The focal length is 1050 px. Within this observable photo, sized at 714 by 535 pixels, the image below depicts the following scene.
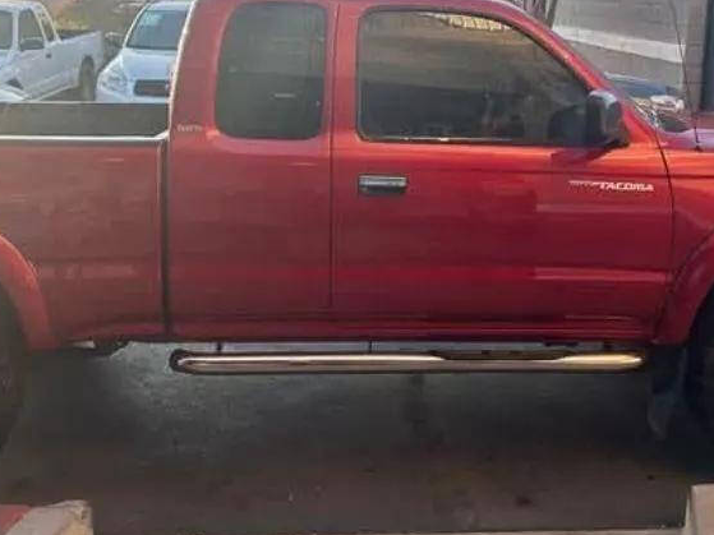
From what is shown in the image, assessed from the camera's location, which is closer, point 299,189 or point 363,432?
point 299,189

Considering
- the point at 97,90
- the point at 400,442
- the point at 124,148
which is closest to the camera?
the point at 124,148

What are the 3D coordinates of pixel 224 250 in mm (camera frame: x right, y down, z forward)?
(-516, -68, 4111)

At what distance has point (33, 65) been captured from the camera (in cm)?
1388

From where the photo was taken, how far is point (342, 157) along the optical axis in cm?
404

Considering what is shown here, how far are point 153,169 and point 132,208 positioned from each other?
174 millimetres

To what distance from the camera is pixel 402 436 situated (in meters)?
4.96

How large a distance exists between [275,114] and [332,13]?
0.47 meters

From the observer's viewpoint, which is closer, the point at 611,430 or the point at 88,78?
the point at 611,430

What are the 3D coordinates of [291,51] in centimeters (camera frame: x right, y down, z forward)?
(-26, -86, 413)

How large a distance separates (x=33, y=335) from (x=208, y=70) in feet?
4.06

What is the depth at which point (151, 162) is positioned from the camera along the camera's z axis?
13.1ft

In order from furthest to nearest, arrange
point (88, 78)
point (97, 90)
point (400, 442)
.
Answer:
point (88, 78)
point (97, 90)
point (400, 442)

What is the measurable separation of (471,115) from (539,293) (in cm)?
76

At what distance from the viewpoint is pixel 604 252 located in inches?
163

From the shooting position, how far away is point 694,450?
478 cm

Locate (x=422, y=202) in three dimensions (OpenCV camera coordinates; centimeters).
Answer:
(25, -25, 406)

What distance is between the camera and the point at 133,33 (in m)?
12.4

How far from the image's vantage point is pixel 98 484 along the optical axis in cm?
451

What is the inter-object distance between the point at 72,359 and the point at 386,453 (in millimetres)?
1601

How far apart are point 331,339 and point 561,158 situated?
1.18 m

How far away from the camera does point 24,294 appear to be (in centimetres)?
408

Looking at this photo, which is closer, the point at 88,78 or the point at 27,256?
the point at 27,256
